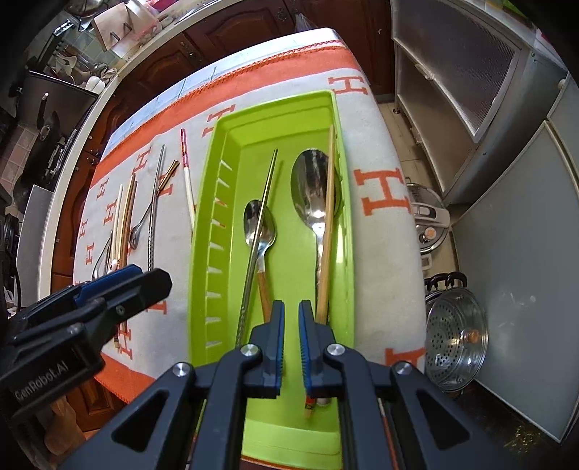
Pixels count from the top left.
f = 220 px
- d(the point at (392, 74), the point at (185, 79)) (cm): 87.3
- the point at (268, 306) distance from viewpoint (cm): 16.7
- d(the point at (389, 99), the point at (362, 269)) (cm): 110.8
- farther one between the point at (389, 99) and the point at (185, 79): point at (389, 99)
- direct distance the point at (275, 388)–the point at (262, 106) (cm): 21.3
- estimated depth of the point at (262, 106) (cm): 17.4
